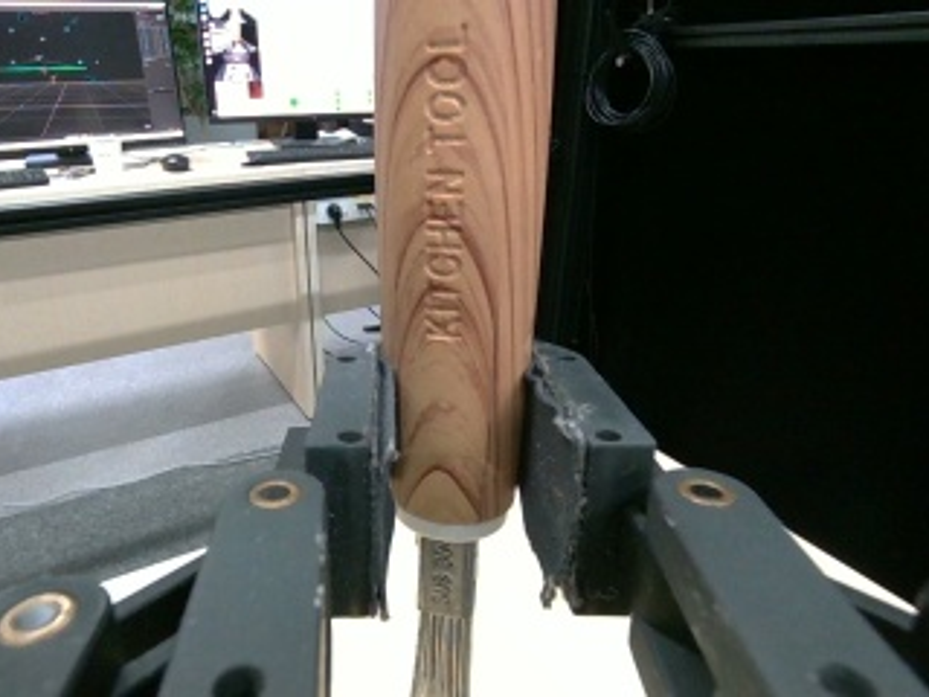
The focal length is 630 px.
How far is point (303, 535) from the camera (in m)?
0.066
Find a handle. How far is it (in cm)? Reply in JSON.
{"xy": [463, 50], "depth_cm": 8.7}
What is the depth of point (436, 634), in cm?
10.5
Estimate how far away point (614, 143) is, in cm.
137.8
